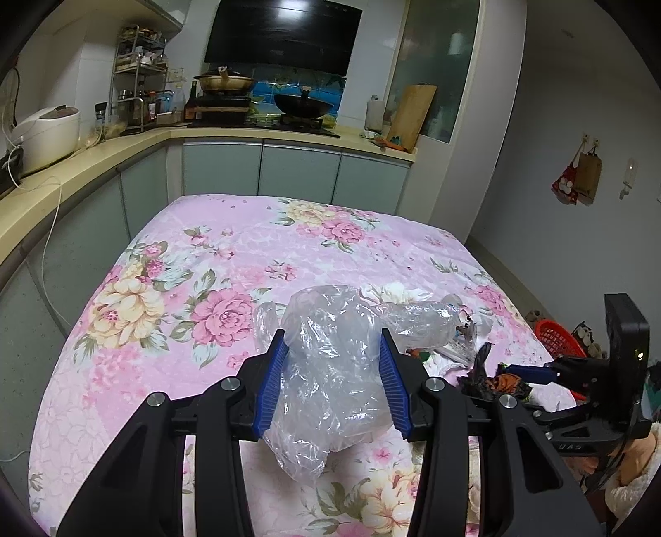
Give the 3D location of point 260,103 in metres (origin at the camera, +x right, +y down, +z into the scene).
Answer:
(-0.428, -1.060, 1.274)

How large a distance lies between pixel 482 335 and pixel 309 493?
0.30m

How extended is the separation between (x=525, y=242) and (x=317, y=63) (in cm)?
216.3

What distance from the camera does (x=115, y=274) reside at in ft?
0.81

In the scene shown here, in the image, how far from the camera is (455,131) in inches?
34.29

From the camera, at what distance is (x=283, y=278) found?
32.3 cm

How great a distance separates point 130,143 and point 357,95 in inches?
54.52

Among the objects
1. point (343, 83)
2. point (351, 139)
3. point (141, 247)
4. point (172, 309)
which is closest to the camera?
point (172, 309)

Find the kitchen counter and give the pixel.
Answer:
(83, 161)

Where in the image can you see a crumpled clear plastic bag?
(330, 371)

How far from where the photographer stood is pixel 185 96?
1.06 m

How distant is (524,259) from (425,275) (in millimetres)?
2124

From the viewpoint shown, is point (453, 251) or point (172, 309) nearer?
point (172, 309)

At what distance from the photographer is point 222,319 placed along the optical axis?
0.815 ft

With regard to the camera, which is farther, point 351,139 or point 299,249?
point 351,139

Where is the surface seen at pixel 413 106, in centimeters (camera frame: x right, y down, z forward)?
(44.4, -89.2, 108.5)

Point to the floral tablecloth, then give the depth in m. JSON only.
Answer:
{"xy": [206, 256], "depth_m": 0.318}

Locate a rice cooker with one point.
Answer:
(45, 138)

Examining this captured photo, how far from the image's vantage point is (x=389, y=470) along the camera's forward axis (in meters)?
0.15

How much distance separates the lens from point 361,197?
125.6 cm

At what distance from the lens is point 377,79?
4.320 ft
